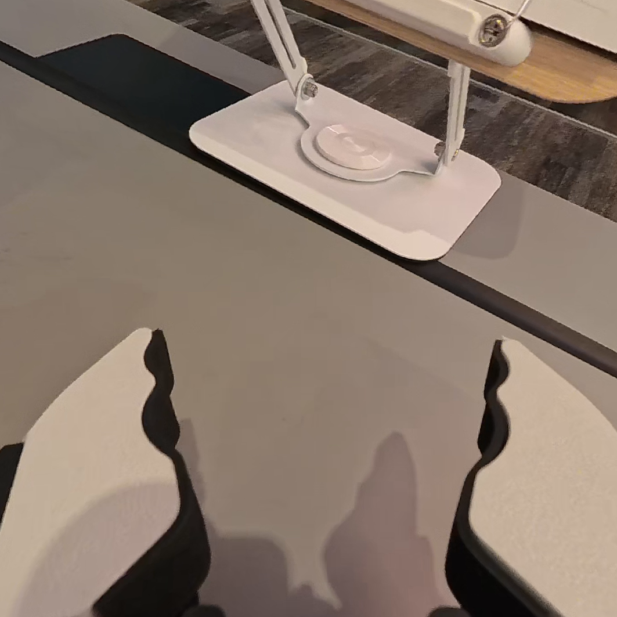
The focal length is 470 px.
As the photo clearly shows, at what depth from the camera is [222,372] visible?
0.798 feet

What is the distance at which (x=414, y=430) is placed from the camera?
232 mm

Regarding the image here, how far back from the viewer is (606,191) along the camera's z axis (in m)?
1.926

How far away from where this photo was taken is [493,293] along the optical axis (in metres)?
0.313

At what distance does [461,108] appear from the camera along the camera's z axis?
31.9 centimetres

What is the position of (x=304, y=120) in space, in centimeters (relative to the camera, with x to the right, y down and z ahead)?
(-0.2, -15.4, 42.3)

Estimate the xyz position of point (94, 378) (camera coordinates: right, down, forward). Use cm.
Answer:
(-4.6, 1.6, 10.2)

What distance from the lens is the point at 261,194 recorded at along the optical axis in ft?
1.172

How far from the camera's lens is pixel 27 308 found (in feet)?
0.844

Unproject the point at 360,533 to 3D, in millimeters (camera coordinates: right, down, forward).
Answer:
(23, 100, 193)

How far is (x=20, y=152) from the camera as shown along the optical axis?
1.153 ft

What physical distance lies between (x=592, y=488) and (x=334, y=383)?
0.178 metres

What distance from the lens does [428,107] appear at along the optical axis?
7.367 feet
